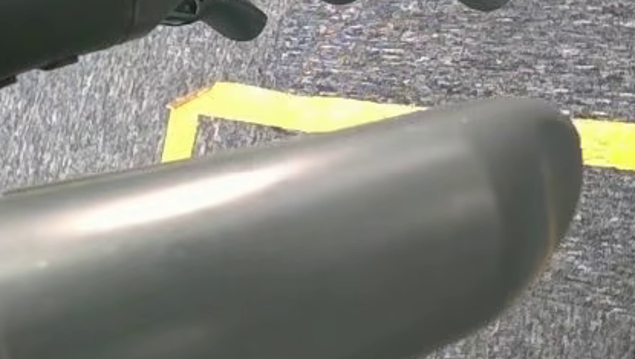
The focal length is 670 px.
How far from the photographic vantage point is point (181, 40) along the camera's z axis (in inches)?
23.19

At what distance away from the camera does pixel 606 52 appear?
0.446 metres

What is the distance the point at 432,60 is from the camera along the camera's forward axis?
0.494 meters

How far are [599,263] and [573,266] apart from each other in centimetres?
1.7

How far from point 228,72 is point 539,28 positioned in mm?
255

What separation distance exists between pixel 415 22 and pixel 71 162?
34.4 cm

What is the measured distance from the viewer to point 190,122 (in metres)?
0.572

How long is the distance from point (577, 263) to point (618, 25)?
0.167 m

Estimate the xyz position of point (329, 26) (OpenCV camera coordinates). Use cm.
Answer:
(1.0, -12.3, 53.0)

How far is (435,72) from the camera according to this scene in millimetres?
492

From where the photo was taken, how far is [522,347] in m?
0.458

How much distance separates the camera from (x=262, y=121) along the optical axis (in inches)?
21.53

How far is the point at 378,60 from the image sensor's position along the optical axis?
51.1 centimetres

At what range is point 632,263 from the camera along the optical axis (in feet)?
1.420

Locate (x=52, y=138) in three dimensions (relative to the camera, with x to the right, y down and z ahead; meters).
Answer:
(-0.249, -0.039, 0.636)

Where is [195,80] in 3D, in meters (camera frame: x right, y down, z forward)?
(-0.105, -0.086, 0.577)

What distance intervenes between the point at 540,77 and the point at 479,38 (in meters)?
0.053
